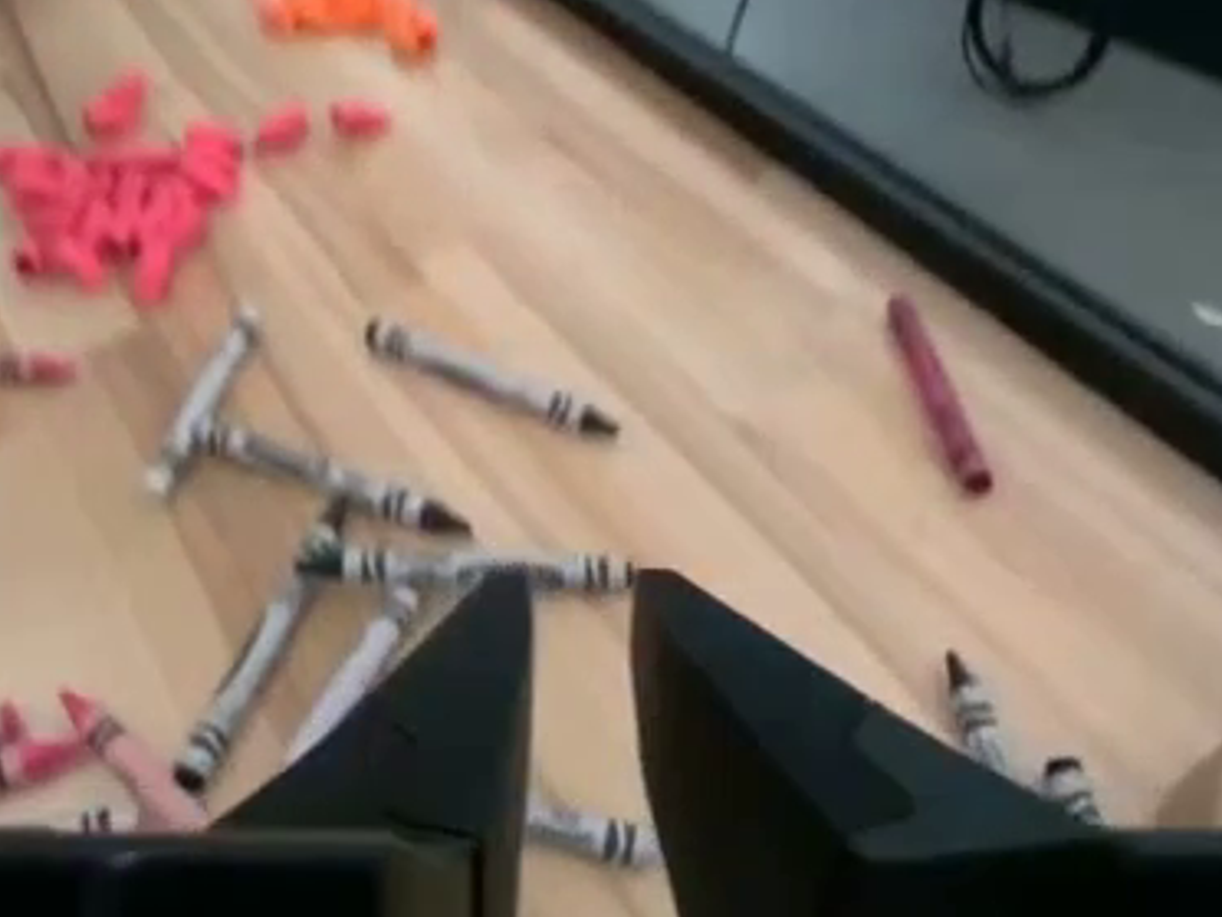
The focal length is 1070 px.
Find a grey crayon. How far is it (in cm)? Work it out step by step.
Pixel: (399, 346)
Endpoints: (364, 330), (617, 433)
Size in the image = √((617 - 364)² + (433 - 330)²) = 273 px
Real size ≈ 9.2 cm
Distance from the camera = focal length × real size / size in the image = 1070 × 9.2 / 273 = 36.1 cm
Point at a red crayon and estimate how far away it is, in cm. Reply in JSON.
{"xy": [908, 330], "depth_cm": 35.7}
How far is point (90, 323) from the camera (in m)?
0.369
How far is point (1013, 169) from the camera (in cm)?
189.4
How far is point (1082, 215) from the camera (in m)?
1.797
